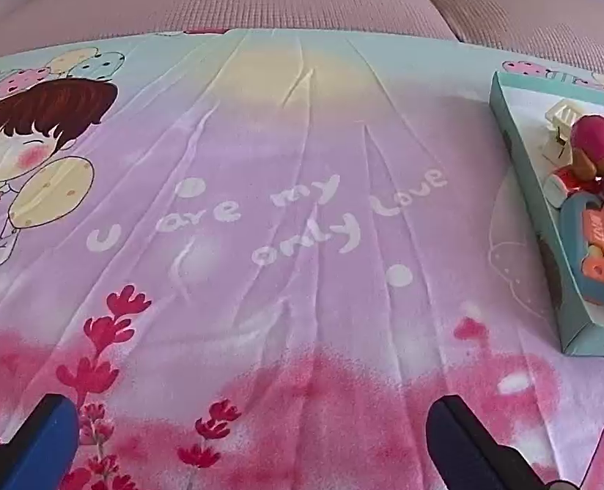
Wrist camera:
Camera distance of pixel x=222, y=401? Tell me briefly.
17.8 centimeters.

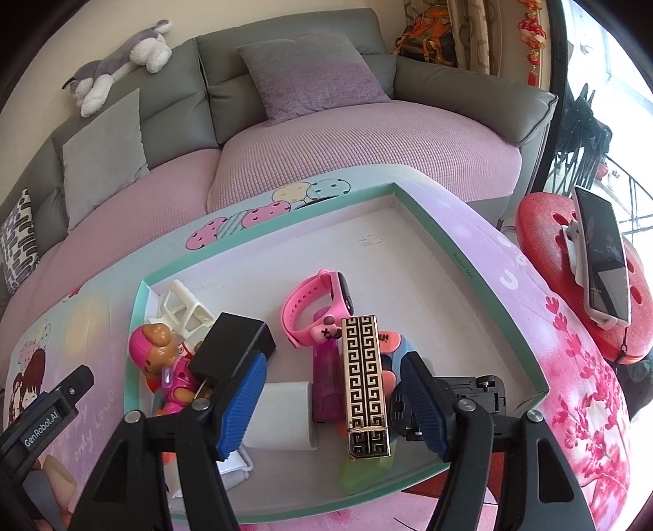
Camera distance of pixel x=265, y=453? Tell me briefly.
13.6 centimeters.

